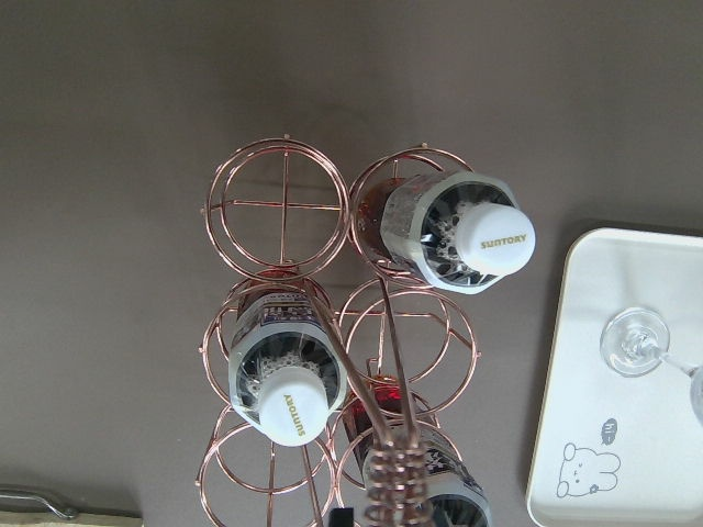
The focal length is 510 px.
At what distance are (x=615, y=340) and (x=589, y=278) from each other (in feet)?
0.225

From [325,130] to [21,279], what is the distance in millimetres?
290

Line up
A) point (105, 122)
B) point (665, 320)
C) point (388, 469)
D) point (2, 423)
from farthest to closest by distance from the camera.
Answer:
1. point (665, 320)
2. point (2, 423)
3. point (105, 122)
4. point (388, 469)

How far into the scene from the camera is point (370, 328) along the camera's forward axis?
0.472m

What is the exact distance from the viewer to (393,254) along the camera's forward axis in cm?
32.2

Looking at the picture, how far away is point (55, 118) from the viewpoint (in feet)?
1.369

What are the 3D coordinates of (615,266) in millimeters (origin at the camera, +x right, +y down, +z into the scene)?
(248, 0, 481)

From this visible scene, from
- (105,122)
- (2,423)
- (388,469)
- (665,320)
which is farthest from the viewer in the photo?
(665,320)

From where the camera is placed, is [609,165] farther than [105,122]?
Yes

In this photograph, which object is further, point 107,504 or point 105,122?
point 107,504

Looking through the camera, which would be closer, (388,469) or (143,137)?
(388,469)

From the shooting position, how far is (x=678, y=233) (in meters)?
0.483

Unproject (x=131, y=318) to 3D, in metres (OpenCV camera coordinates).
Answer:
(-0.194, 0.046, 0.450)

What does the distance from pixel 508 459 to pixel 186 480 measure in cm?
31.2

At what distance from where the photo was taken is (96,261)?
0.439 meters

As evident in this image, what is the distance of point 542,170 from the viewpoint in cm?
46.2

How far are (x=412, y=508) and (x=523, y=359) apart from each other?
0.299 metres

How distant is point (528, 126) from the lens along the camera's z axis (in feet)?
1.492

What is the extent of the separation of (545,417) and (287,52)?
0.410 meters

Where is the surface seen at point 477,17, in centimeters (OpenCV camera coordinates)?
(10.7, -21.3, 43.5)

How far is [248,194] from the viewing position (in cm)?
44.2

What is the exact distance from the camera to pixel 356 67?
0.433m

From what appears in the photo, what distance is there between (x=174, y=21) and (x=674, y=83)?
0.440 metres
